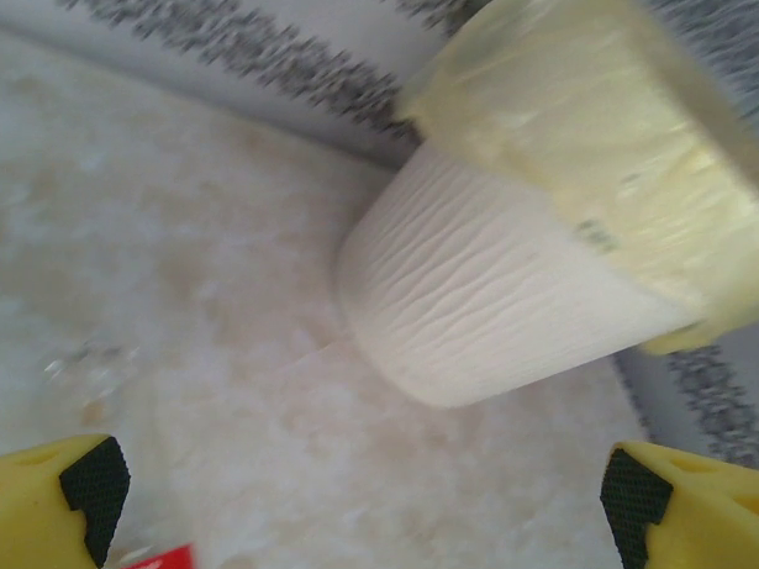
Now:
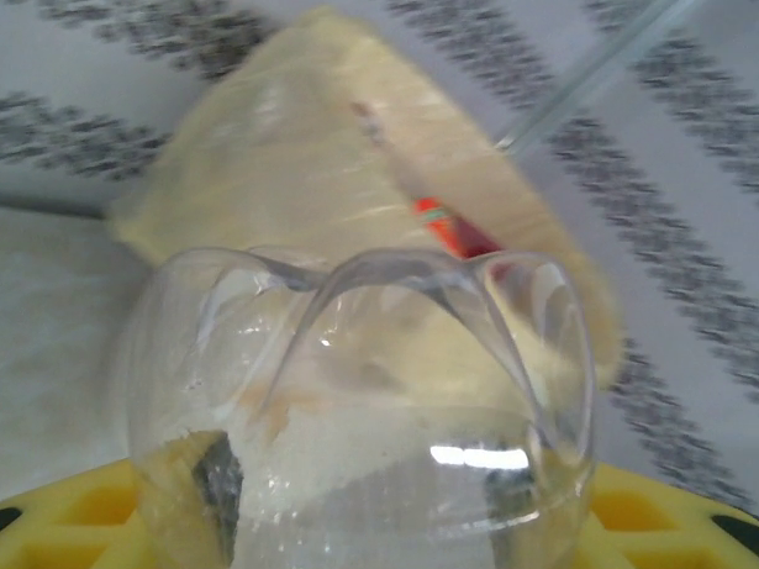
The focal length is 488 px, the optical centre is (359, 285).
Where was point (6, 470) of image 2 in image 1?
[271, 301]
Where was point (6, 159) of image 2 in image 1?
[290, 93]
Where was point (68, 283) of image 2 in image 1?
[316, 191]
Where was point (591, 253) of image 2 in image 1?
out of view
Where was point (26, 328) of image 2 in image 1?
[288, 214]
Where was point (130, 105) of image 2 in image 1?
[384, 55]
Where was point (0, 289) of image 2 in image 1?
[275, 184]
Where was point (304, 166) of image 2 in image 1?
[564, 41]
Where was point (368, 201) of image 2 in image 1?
[614, 65]
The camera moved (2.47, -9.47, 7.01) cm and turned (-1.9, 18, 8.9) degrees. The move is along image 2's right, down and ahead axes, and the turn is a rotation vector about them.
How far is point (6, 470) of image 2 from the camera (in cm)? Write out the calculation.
In image 1: (271, 301)
Lens distortion: small
Corrected for the turn = (271, 301) rotated by (1.9, -18, -8.9) degrees = (101, 313)
Shift in y = 313 - 470 = -157 px
Pixels from centre = 313 - 285 = 28 px
Depth = (focal length * move down - pixels from centre * move ahead) / shift = (488 * (-9.47) - 28 * 7.01) / (-157) = (-4621.36 - 196.28) / (-157) = -4817.64 / (-157) = 30.7 cm
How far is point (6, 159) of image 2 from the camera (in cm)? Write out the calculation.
In image 1: (290, 93)
Lens distortion: small
Corrected for the turn = (290, 93) rotated by (1.9, -18, -8.9) degrees = (83, 78)
Shift in y = 78 - 159 = -81 px
Pixels from centre = 78 - 285 = -207 px
Depth = (focal length * move down - pixels from centre * move ahead) / shift = (488 * (-9.47) - (-207) * 7.01) / (-81) = (-4621.36 - (-1451.07)) / (-81) = -3170.29 / (-81) = 39.1 cm
